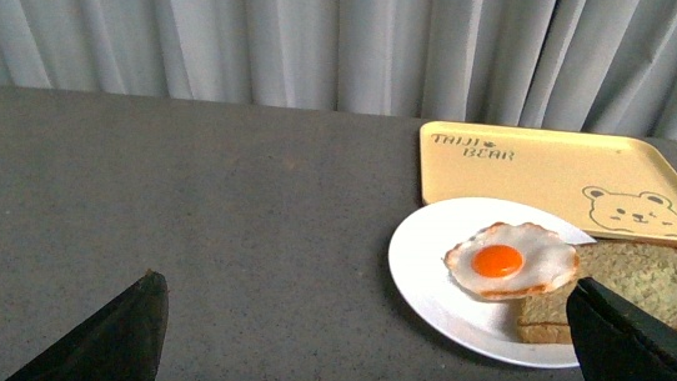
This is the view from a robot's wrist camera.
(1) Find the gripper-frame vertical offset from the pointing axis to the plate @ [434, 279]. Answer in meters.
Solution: 0.221 metres down.
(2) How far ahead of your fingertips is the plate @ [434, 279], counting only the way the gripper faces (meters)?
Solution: 0.261 metres.
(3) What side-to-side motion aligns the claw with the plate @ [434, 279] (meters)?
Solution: 0.093 metres to the right.
